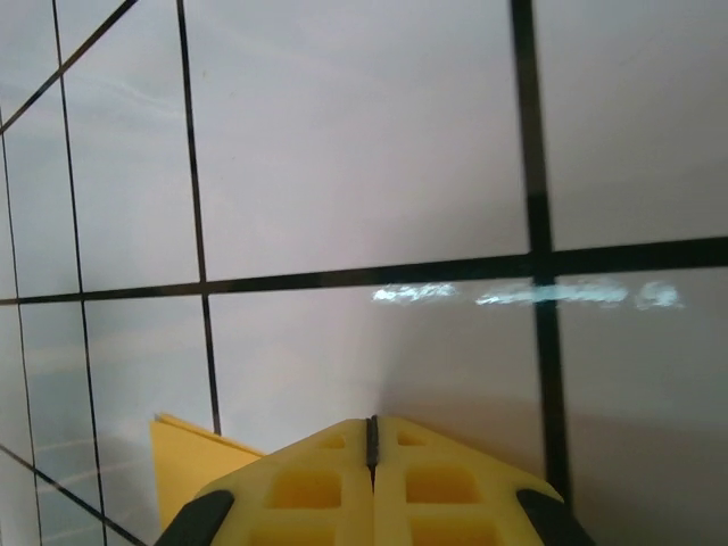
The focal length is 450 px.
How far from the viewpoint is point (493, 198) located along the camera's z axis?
3.04 inches

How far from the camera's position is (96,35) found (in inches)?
6.73

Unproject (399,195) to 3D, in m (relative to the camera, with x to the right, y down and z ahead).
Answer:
(0.007, -0.016, 0.089)

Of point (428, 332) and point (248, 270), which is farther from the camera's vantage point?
point (248, 270)

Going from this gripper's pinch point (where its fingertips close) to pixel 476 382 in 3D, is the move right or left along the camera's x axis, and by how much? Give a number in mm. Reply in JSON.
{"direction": "right", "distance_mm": 18}

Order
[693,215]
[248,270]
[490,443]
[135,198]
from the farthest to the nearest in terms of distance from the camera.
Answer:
1. [135,198]
2. [248,270]
3. [490,443]
4. [693,215]

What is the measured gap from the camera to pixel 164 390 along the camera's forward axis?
0.155 metres

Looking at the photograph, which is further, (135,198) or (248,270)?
(135,198)

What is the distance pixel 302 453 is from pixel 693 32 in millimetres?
83

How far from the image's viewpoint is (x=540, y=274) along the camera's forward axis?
0.073 m

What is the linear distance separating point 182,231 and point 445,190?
9.3 cm

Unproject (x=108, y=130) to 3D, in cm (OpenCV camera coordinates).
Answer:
(-9.7, -5.6, 16.9)

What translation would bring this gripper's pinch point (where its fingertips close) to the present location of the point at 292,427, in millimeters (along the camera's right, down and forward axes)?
(-20, 3, 21)

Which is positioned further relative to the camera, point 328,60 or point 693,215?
point 328,60

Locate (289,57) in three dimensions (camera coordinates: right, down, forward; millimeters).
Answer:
(-18, -52, 106)

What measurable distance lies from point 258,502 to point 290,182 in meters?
0.071

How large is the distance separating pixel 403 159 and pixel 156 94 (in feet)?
0.335

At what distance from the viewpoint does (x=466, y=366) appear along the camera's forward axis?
3.24 inches

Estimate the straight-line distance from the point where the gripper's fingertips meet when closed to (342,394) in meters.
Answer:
0.014

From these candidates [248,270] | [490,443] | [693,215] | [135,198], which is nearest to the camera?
[693,215]

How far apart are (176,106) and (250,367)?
84mm

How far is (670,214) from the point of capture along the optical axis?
6.1cm

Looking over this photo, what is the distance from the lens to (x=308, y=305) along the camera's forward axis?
10.7cm

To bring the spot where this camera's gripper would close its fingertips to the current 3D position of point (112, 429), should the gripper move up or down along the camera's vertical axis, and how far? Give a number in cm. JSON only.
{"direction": "down", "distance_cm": 2.9}

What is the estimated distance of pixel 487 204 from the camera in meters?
0.078

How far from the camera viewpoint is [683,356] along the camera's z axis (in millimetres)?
61

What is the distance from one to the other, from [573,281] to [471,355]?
22 millimetres
